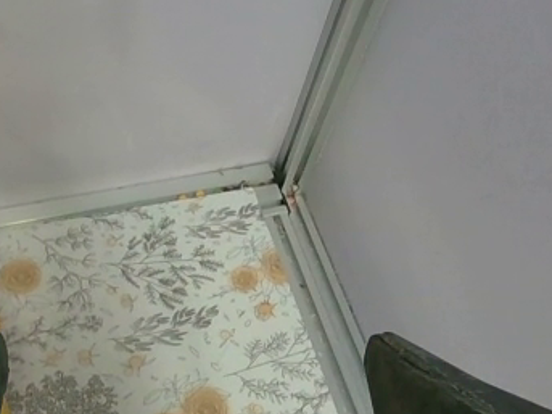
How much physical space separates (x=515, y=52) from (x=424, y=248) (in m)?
0.182

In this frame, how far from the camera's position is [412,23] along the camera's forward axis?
51.5 cm

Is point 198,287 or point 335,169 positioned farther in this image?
point 335,169

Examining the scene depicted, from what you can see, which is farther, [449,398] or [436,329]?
[436,329]

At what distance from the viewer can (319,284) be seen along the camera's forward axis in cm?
66.8

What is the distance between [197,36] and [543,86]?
10.81 inches

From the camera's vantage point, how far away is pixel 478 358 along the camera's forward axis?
0.500 meters

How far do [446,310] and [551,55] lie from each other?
21.7 centimetres

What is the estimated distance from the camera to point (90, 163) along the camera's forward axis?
2.069 ft

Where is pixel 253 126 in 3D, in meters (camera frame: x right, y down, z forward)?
(-0.025, -0.084, 0.680)

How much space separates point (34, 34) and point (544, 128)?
363mm

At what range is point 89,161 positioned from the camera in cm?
62.8

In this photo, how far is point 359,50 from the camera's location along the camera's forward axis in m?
0.581

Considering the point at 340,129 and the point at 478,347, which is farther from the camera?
the point at 340,129

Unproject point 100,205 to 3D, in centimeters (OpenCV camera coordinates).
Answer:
(-18.5, -0.2, 65.3)

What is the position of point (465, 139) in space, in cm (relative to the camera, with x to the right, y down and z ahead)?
(13.4, -4.7, 47.8)

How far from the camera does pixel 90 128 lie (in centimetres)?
58.8

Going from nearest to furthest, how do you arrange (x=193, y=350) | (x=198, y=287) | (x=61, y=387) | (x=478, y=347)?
(x=478, y=347) < (x=61, y=387) < (x=193, y=350) < (x=198, y=287)

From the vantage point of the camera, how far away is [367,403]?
0.598m

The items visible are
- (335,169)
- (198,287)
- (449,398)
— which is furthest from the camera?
(335,169)

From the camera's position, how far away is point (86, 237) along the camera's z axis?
2.046 ft

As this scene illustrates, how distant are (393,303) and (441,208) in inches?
5.00
